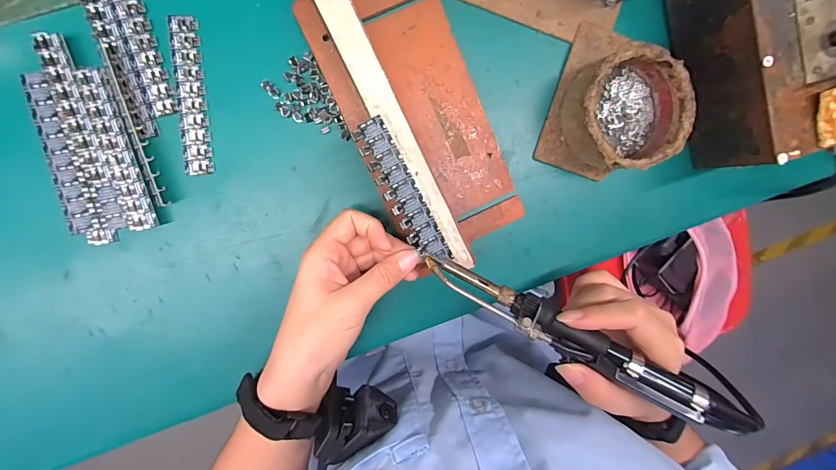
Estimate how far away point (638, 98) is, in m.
0.257
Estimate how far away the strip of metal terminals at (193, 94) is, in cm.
26.2
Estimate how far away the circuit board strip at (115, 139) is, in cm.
25.8
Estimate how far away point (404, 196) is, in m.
0.247
